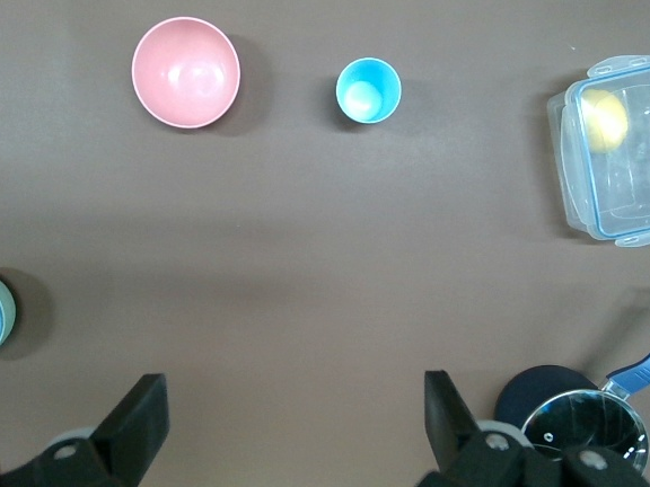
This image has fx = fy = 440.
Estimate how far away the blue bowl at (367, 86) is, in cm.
56.9
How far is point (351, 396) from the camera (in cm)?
64.5
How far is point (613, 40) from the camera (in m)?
0.59
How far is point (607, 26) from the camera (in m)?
0.59
